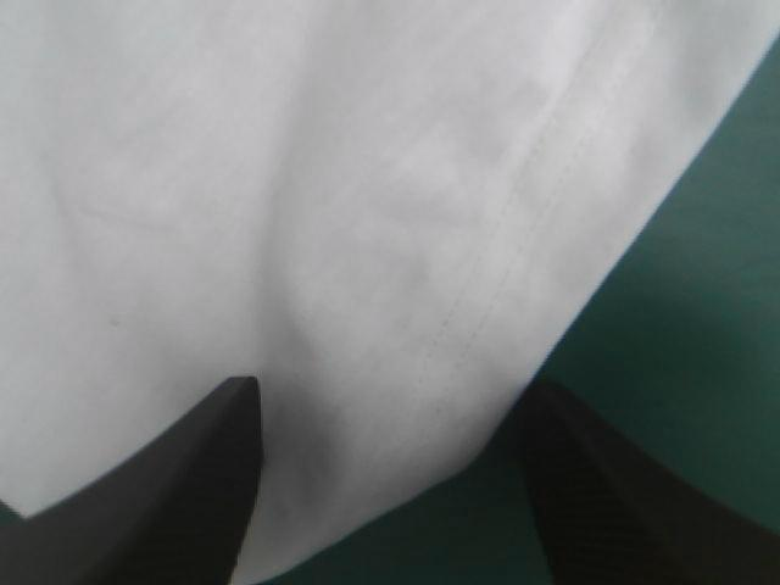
The stitched hem at [512, 233] on the left side of the tool?
a) Yes b) No
Answer: b)
